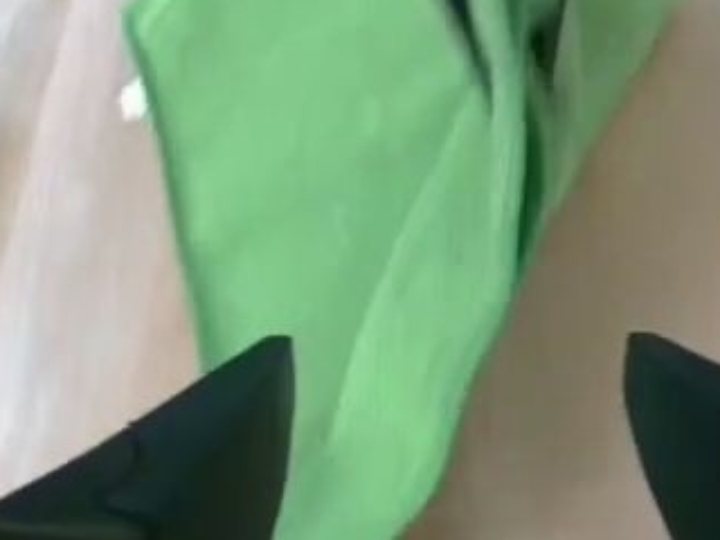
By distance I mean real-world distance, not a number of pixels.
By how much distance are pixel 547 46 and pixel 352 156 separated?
11.2 centimetres

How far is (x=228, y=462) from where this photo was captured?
0.077 metres

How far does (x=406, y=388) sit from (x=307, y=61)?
149mm

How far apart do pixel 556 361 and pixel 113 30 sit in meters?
0.289

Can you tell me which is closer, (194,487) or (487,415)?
(194,487)

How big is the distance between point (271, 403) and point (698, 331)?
0.435ft

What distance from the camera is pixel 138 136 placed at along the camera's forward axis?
1.067ft

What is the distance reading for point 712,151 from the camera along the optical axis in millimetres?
197

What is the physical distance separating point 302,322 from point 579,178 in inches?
3.90

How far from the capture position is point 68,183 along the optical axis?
33.6cm

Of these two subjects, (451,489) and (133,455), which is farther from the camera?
(451,489)

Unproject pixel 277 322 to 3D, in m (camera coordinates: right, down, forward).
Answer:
(-0.027, 0.018, 0.246)

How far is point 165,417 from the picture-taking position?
3.09 inches

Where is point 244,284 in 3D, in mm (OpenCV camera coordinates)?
(-41, 5, 261)

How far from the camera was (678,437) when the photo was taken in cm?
8.9

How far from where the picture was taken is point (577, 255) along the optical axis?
8.08 inches

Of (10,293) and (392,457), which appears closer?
(392,457)

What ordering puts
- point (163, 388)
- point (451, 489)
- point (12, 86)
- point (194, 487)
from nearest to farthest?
point (194, 487), point (451, 489), point (163, 388), point (12, 86)

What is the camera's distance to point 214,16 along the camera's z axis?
326 millimetres

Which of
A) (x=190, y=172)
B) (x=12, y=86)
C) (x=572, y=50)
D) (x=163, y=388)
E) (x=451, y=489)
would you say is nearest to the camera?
(x=451, y=489)

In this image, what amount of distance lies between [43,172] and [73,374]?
0.376 ft

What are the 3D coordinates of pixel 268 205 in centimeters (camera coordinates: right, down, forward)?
(-3.3, -2.4, 27.0)

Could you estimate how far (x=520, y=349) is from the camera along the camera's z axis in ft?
0.663
